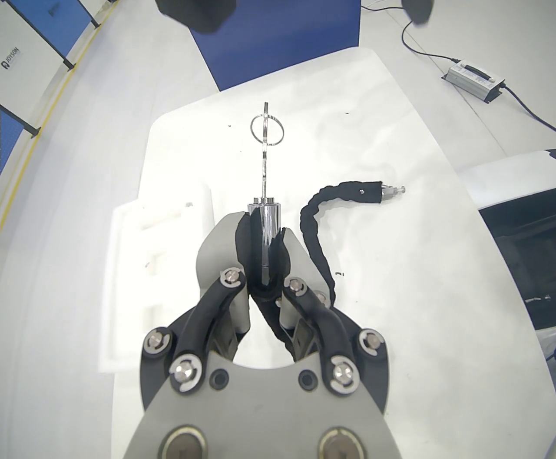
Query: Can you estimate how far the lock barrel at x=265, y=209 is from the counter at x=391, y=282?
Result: 24.1 centimetres
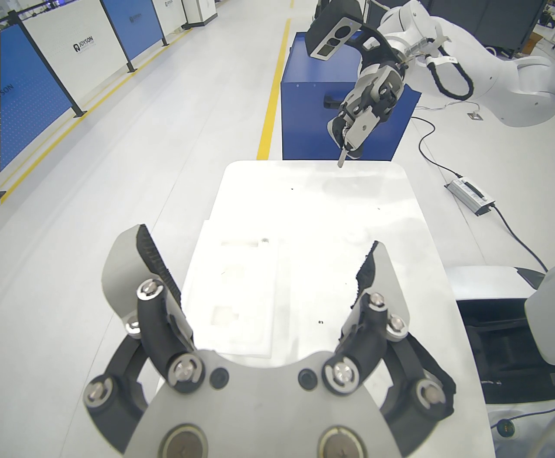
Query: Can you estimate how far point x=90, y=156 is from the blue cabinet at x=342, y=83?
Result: 244.3 centimetres
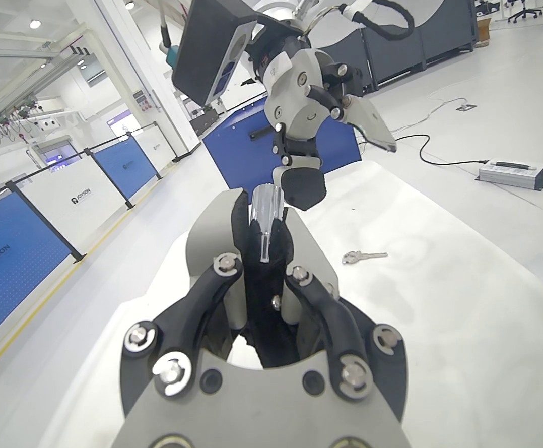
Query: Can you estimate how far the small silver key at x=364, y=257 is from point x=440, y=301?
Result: 11.3 centimetres
